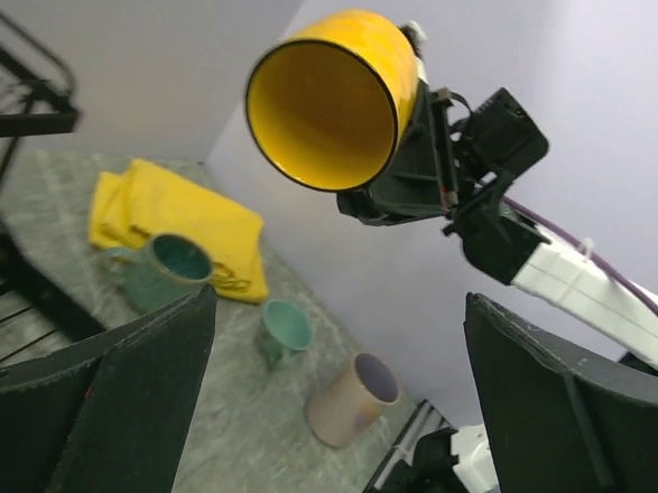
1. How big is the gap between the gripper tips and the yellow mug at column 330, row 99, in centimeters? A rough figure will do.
about 18 cm
